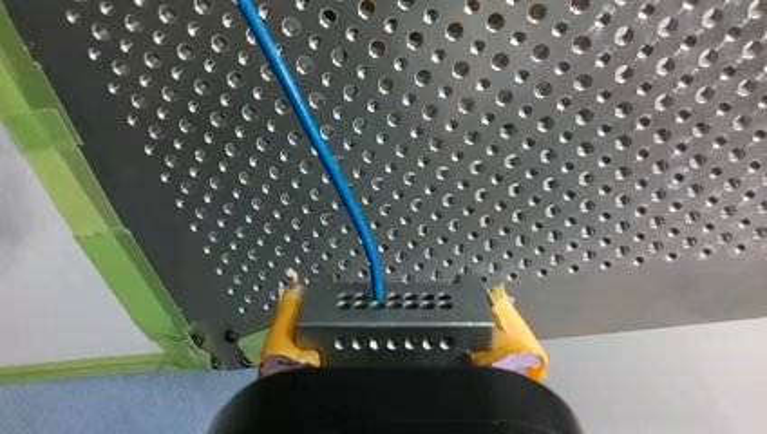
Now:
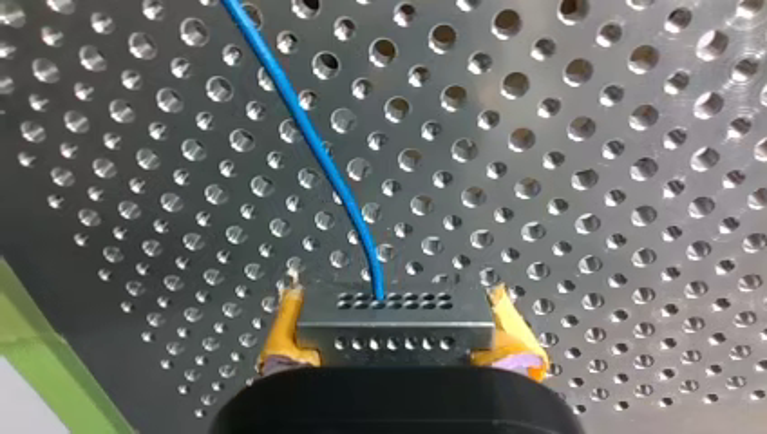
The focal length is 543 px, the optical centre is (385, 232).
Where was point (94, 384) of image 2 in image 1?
[151, 269]
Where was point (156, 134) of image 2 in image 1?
[209, 69]
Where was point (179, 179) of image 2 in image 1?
[224, 102]
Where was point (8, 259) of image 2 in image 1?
[92, 166]
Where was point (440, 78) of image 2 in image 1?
[405, 27]
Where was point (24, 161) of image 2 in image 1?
[111, 90]
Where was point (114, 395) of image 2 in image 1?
[166, 278]
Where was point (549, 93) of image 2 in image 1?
[477, 37]
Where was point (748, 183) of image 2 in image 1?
[613, 99]
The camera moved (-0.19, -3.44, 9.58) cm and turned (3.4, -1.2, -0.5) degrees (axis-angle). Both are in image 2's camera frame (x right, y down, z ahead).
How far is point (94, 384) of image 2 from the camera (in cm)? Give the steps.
In image 1: (151, 269)
Lens distortion: small
Without the rotation = (151, 269) rotated by (-3.4, 1.2, 0.5) degrees = (163, 299)
Parallax in y = 299 - 384 = -85 px
Pixels from centre = 299 - 232 = 67 px
Depth = (focal length × move down - pixels from centre × move ahead) / parallax = (543 × (-3.44) - 67 × 9.58) / (-85) = (-1867.92 - 641.86) / (-85) = -2509.78 / (-85) = 29.5 cm
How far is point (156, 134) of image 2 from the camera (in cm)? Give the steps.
In image 1: (209, 69)
Lens distortion: small
Without the rotation = (209, 69) rotated by (-3.4, 1.2, 0.5) degrees = (225, 103)
Parallax in x = 225 - 156 = 69 px
Pixels from centre = 225 - 385 = -160 px
Depth = (focal length × move right - pixels from centre × move ahead) / parallax = (543 × (-0.19) - (-160) × 9.58) / 69 = (-103.17 - (-1532.8)) / 69 = 1429.63 / 69 = 20.7 cm
